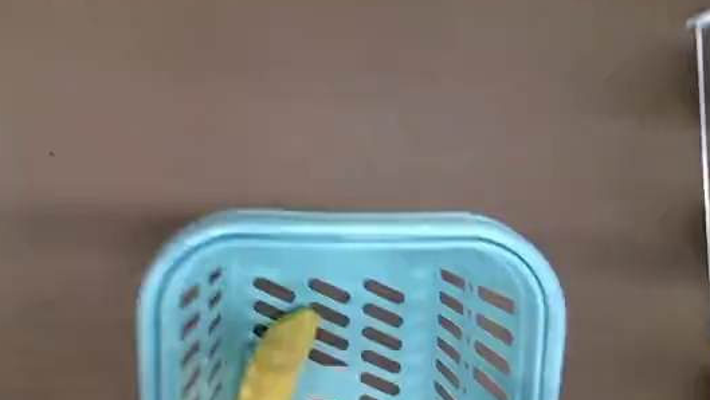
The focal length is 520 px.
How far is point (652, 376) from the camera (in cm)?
40.7
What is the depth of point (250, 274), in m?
0.39
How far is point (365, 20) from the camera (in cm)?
36.5
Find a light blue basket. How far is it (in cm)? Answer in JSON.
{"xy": [442, 310], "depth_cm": 36.5}
